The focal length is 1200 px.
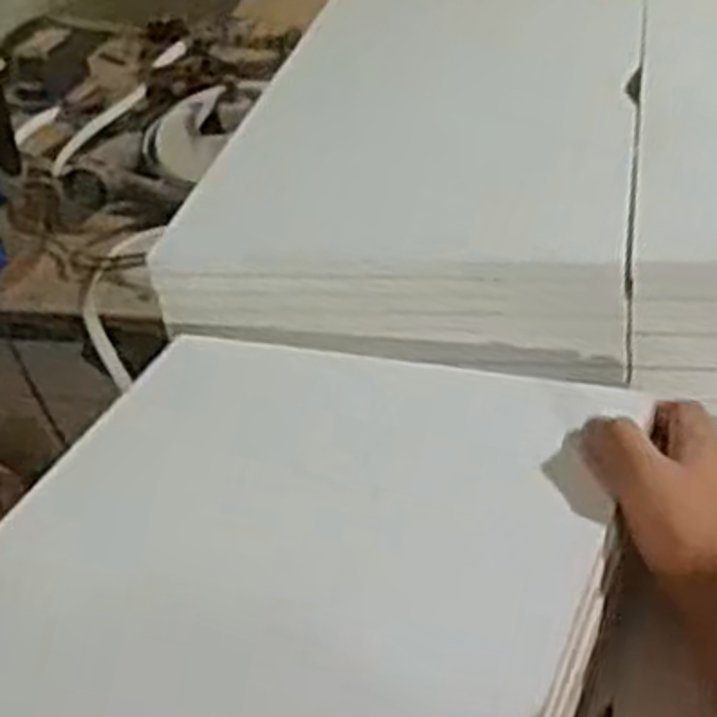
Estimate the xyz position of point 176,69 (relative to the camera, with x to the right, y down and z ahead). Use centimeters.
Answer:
(-31.1, -49.5, 217.7)

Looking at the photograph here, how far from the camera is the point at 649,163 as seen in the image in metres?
0.926

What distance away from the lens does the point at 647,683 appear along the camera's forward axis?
0.568 meters

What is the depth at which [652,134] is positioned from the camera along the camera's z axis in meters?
0.948

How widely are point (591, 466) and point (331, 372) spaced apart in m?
0.158

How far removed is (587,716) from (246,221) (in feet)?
1.361

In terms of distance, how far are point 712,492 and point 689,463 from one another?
22 millimetres

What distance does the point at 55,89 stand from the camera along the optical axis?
2.249 meters

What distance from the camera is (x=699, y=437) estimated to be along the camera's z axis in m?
0.601

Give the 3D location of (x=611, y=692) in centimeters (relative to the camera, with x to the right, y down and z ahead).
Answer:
(12.4, 16.4, 56.7)

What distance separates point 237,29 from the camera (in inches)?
85.82

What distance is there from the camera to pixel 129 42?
245.9 cm

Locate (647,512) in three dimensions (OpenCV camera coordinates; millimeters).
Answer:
(139, 74, 563)

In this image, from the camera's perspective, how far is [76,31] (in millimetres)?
2390

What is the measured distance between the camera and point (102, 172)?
181.2cm

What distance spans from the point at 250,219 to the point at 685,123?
0.378 m
